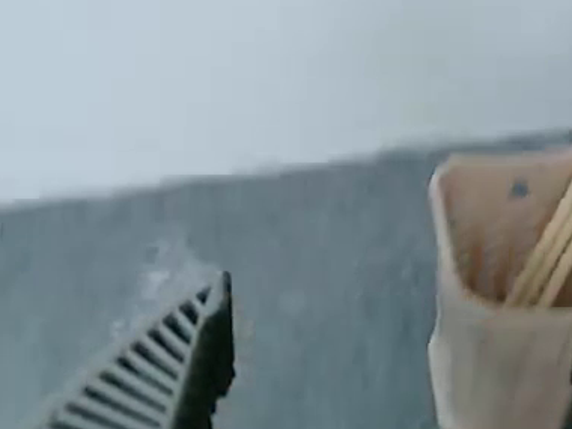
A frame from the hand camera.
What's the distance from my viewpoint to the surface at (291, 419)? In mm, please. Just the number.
363
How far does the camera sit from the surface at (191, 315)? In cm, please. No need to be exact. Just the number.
11
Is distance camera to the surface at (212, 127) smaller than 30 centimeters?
no
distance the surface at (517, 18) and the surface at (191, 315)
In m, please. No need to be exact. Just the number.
0.36
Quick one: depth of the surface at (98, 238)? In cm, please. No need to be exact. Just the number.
45
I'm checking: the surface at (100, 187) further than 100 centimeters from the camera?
no
